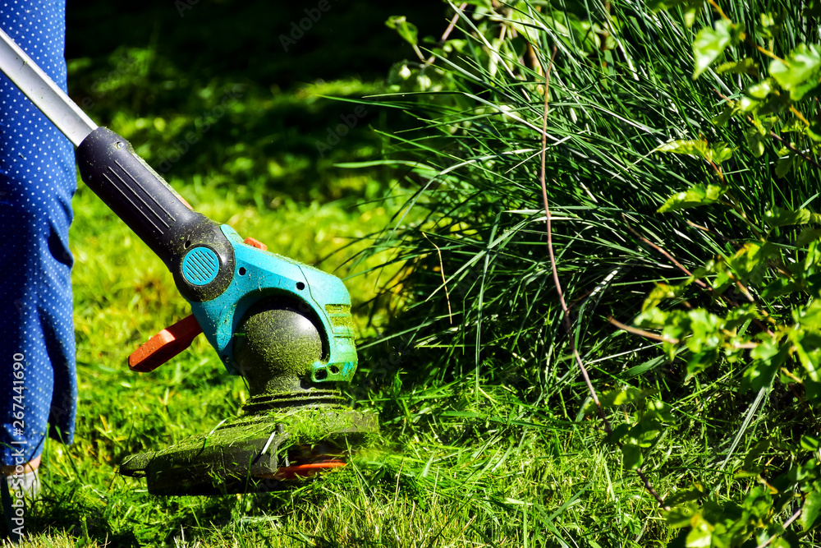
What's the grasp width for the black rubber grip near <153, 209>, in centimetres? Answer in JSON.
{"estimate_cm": 5.7}
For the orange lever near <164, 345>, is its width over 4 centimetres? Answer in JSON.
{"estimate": false}
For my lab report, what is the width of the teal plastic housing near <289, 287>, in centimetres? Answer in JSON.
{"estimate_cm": 12.5}
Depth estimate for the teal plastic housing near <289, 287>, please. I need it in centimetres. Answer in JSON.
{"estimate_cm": 109.6}
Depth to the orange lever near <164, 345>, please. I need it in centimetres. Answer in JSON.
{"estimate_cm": 112.4}
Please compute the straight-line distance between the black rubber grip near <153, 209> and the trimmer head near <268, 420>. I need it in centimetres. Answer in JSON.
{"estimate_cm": 23.9}
